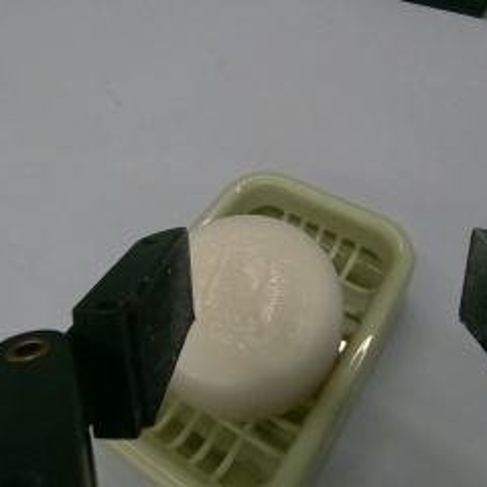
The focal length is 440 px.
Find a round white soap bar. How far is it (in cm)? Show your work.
Pixel: (258, 358)
Opposite edges: (249, 419), (272, 219)
Span in the image = sqrt((272 - 249)^2 + (419 - 219)^2) = 201 px
Physical span: about 6.5 cm
Depth = focal length * physical span / span in the image = 440 * 6.5 / 201 = 14.2 cm
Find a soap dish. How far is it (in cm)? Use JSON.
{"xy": [197, 451], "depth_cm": 14.5}
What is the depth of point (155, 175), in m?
0.239
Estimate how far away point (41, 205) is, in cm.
23.1
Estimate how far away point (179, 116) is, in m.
0.265
